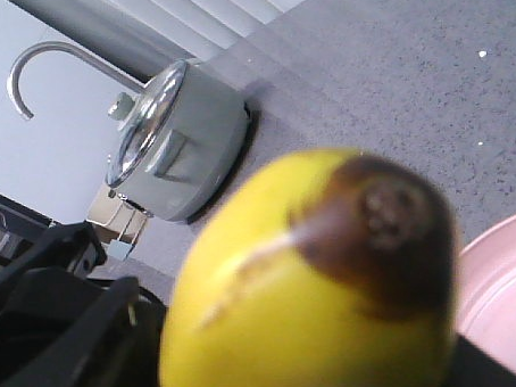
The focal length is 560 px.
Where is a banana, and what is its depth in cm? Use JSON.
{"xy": [308, 334], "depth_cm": 6.3}
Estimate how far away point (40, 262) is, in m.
0.197
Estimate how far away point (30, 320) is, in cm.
16.9
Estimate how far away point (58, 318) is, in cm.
16.8
